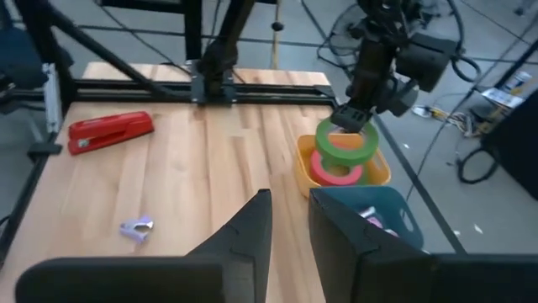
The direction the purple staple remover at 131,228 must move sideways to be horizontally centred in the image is right.
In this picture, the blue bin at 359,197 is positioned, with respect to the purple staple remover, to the right.
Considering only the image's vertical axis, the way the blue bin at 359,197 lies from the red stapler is down.
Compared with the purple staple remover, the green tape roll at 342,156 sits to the right in the photo.
